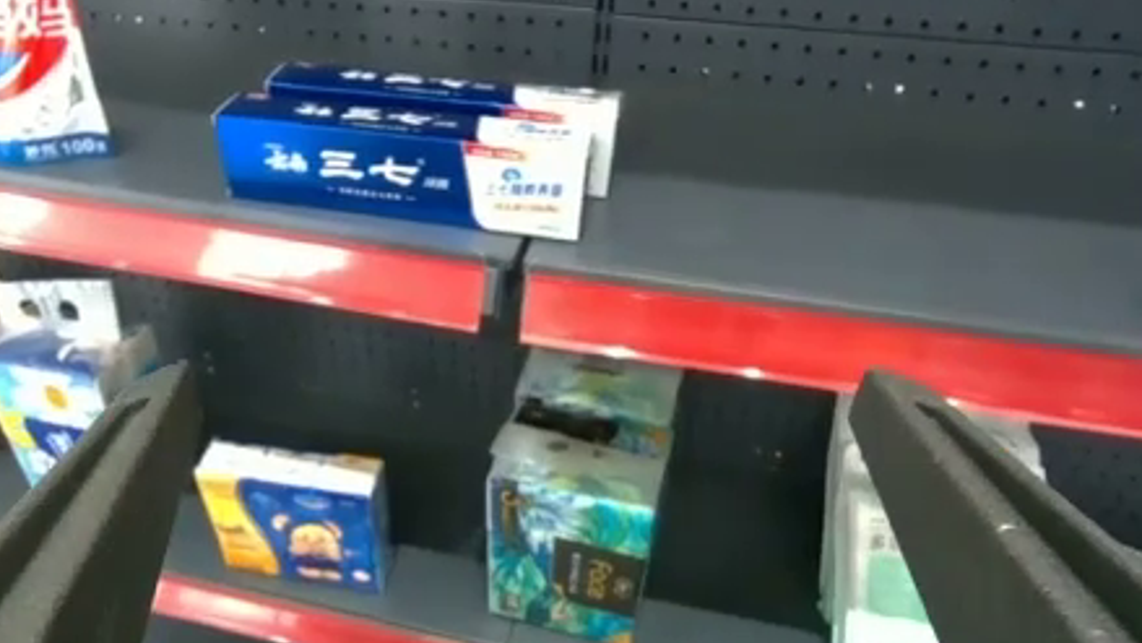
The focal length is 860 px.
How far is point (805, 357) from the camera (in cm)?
46.6
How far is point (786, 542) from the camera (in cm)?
86.8
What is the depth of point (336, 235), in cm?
51.0
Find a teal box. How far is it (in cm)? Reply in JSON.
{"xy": [568, 490], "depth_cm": 65.0}
